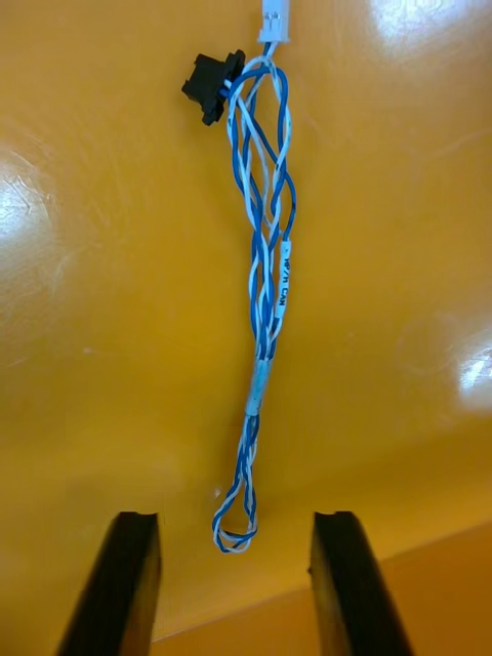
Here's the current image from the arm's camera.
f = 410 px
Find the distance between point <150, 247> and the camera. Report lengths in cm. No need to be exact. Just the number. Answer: 10
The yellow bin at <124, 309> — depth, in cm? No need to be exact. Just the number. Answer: 11
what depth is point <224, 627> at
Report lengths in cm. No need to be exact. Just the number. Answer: 16
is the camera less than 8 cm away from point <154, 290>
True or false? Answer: False
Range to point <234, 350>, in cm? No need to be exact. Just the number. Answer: 12
